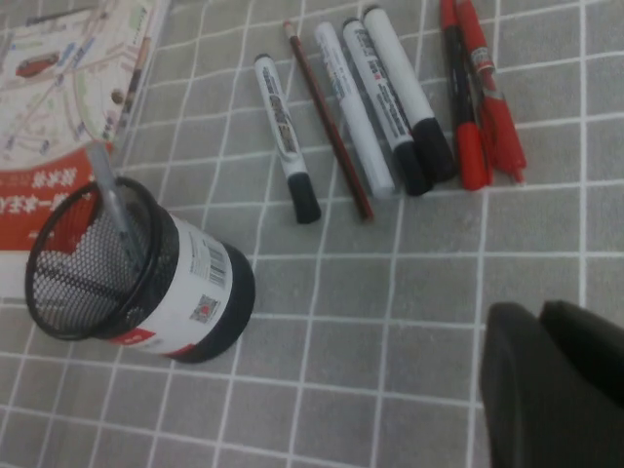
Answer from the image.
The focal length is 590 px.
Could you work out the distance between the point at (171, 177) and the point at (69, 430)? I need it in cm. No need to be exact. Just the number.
19
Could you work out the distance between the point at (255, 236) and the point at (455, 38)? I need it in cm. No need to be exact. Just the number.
18
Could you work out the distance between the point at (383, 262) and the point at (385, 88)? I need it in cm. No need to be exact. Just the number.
11
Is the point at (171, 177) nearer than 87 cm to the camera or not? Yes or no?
Yes.
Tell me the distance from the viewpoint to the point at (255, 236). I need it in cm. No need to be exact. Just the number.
39
